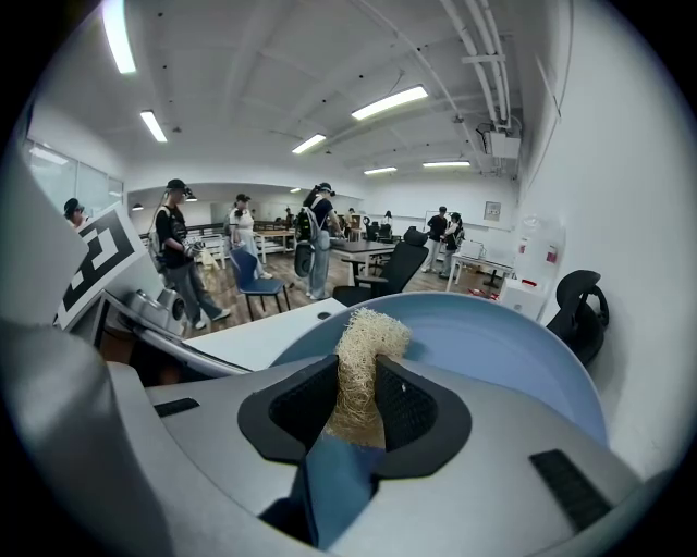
Which is at less depth: pixel x=219, y=217 or pixel x=280, y=281? pixel x=280, y=281
farther from camera: pixel x=452, y=189 than pixel x=243, y=275? (yes/no) yes
Point to the sponge. x=358, y=366
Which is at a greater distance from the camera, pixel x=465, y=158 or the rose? no rose in view
